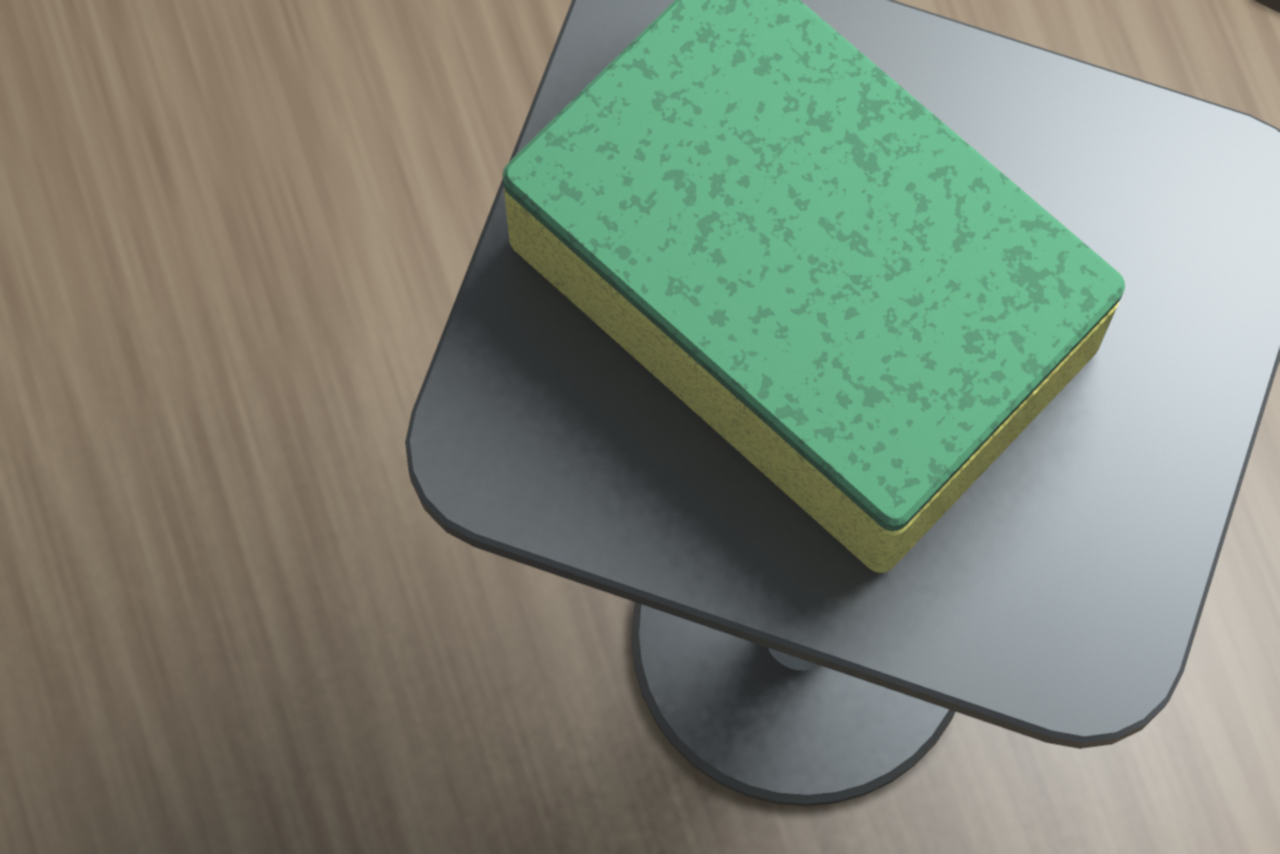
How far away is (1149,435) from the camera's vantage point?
608 mm

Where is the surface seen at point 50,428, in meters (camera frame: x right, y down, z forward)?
(-0.163, 0.000, 0.887)

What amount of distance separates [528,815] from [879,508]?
0.311 meters

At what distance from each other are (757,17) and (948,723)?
311 mm

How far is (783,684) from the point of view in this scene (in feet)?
2.814

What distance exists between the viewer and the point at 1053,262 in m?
0.580

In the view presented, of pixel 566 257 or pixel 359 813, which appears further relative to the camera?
pixel 359 813

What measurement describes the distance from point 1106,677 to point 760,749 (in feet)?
0.875

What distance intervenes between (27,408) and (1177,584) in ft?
1.302

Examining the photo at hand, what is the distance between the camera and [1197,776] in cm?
85.9

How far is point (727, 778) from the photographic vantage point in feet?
2.791

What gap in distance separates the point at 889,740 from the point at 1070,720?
10.36 inches

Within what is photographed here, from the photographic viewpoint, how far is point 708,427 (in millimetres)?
609

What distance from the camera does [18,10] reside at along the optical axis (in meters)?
0.924

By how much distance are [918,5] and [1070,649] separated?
36.6cm

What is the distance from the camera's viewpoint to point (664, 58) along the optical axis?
0.591 meters

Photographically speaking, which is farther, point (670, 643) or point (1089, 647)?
point (670, 643)

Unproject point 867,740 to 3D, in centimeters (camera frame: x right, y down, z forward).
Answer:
(6.0, 8.3, 85.3)

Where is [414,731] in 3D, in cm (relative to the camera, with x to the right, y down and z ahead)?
(-6.1, 8.2, 86.2)

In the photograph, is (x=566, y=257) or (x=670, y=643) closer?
(x=566, y=257)

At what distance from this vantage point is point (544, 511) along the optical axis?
60.4 centimetres
